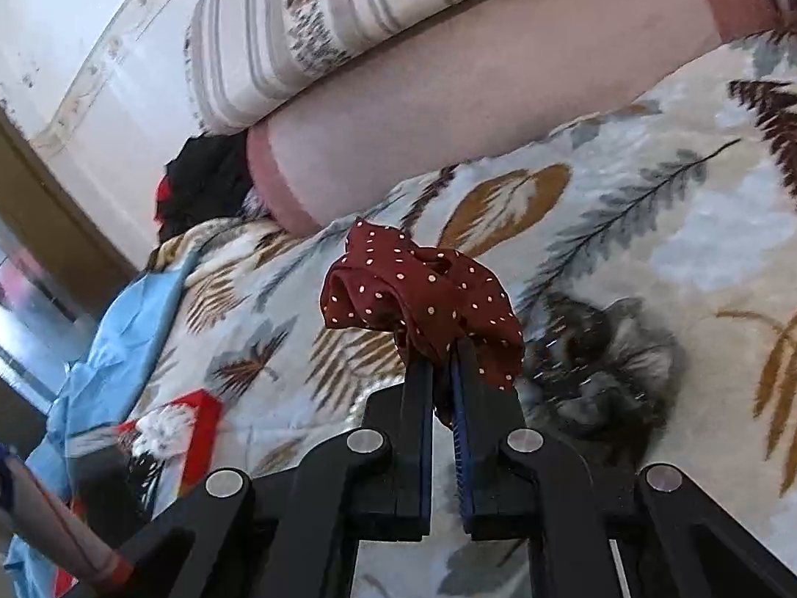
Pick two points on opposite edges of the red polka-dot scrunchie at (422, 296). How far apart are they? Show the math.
True size ≈ 5.9 cm
Edges: (329, 269), (522, 341)
Size in the image = √((522 - 329)² + (341 - 269)²) = 206 px
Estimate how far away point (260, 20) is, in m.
0.54
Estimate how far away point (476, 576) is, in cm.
19.0
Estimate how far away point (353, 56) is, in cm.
51.4
